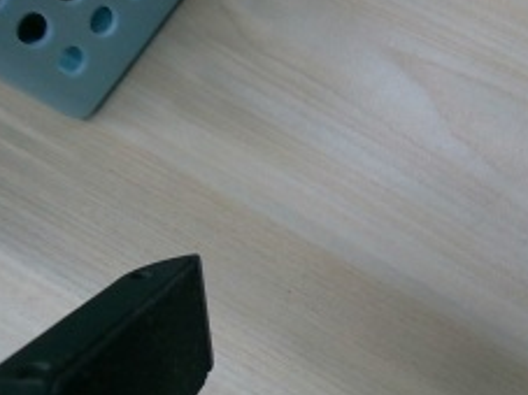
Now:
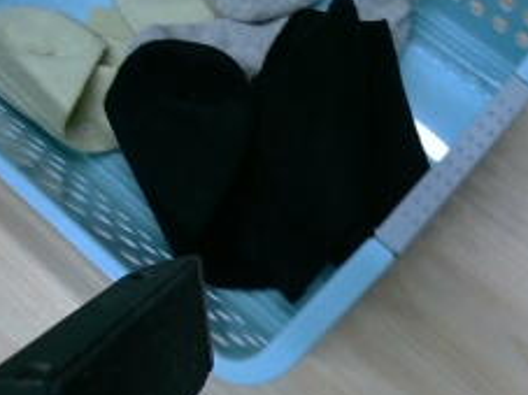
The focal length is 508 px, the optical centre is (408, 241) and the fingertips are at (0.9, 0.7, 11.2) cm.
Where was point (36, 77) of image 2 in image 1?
out of view
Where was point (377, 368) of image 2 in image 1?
[205, 120]
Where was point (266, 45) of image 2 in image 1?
out of view
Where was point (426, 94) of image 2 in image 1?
out of view
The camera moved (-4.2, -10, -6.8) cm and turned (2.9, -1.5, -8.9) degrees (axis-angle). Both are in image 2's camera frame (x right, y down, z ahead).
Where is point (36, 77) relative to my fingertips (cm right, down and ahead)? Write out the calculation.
Same point in image 1: out of view, so can't triangulate
Depth ≈ 25.7 cm
Right of the camera ≈ -19.1 cm
Down from the camera ≈ -8.4 cm
From the fingertips = (right, down, depth) − fingertips = (-19.1, -8.4, 25.7) − (0.9, 0.7, 11.2) = (-20.0, -9.1, 14.5) cm
Would closing now pinch that exact spot? no
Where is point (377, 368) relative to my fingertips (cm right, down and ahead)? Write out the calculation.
Same point in image 1: (205, 120)
Lens distortion: small
Without the rotation = (205, 120) rotated by (-2.9, 1.5, 8.9) degrees = (241, 120)
Shift in y = 120 − 368 = -248 px
Pixels from centre = 120 − 241 = -121 px
Depth = (focal length × move down − pixels from centre × move ahead) / shift = (508 × (-10) − (-121) × (-6.8)) / (-248) = (-5080 − 822.8) / (-248) = -5902.8 / (-248) = 23.8 cm
Right of the camera = (x − centre x) × depth / focal length = (377 − 408) × 23.8 / 508 = -1.5 cm
Down from the camera = (y − centre y) × depth / focal length = (368 − 241) × 23.8 / 508 = 6.0 cm
From the fingertips = (right, down, depth) − fingertips = (-1.5, 6.0, 23.8) − (0.9, 0.7, 11.2) = (-2.4, 5.3, 12.6) cm
Would closing now pinch that exact spot? no
